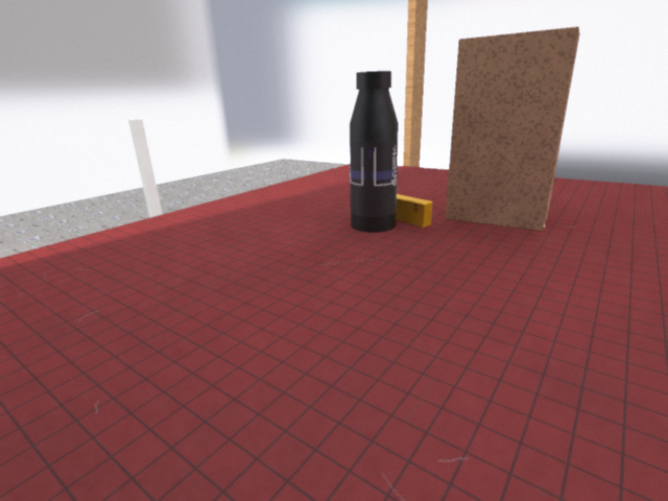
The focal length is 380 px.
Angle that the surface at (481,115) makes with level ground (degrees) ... 90 degrees
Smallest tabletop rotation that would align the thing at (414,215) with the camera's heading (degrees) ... 40 degrees
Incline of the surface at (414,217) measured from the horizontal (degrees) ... 90 degrees
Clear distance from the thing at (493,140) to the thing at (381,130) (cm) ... 5 centimetres
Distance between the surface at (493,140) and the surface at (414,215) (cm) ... 9 centimetres
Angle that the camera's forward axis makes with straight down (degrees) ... 68 degrees
